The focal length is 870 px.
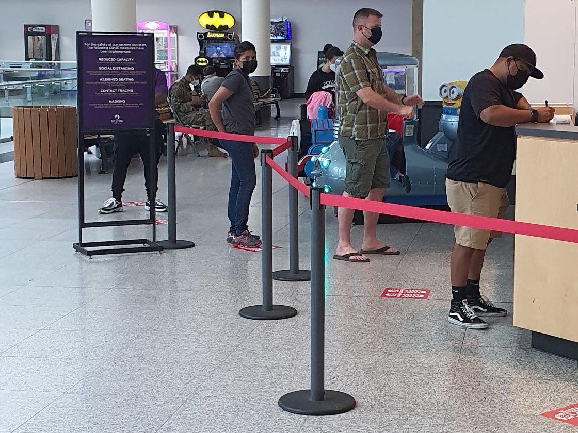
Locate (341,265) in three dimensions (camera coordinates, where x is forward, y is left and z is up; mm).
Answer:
(6396, -390, -363)

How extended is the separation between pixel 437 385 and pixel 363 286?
187 centimetres

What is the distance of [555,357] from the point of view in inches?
170

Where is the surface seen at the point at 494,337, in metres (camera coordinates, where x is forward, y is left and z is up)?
(4.67, -1.11, -0.66)

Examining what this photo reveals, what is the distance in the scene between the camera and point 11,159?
42.6 feet

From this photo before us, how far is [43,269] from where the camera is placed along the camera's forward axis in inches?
250

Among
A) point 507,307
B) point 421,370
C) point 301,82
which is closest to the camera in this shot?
point 421,370

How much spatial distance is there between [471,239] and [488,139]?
0.55 metres

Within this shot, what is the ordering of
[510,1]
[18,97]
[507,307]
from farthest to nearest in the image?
[18,97] → [510,1] → [507,307]

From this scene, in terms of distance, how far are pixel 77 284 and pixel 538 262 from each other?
313cm

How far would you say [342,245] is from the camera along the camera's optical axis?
661 centimetres

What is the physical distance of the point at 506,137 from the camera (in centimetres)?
471

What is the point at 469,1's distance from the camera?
9.02m

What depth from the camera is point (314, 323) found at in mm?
3698

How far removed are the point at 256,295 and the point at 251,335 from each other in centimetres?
84

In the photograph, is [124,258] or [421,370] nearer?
[421,370]

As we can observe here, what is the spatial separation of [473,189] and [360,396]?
1477mm

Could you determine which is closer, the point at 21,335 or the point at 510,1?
the point at 21,335

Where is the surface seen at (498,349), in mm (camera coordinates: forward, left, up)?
(4474, -1089, -690)

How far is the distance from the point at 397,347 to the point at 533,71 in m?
1.66

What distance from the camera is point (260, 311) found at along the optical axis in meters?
5.13

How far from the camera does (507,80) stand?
4681mm
